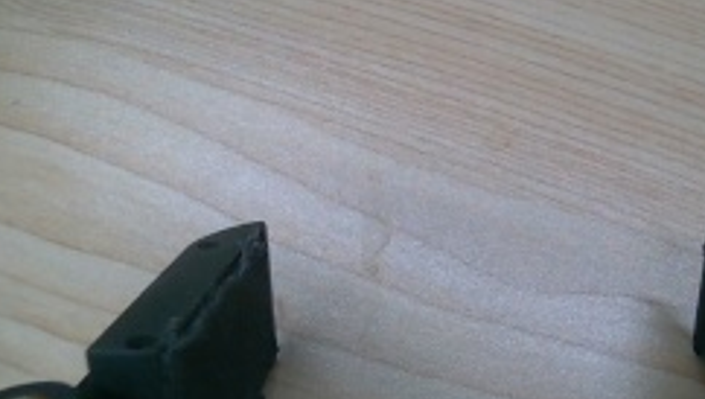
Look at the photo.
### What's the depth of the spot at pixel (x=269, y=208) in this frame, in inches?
4.8

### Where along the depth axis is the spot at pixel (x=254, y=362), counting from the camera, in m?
0.083

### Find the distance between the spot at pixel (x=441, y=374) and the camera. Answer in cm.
10.1

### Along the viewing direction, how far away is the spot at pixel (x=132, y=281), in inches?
4.6

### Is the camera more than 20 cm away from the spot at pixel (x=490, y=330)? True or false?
false

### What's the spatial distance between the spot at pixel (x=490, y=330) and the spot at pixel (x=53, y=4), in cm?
12.6

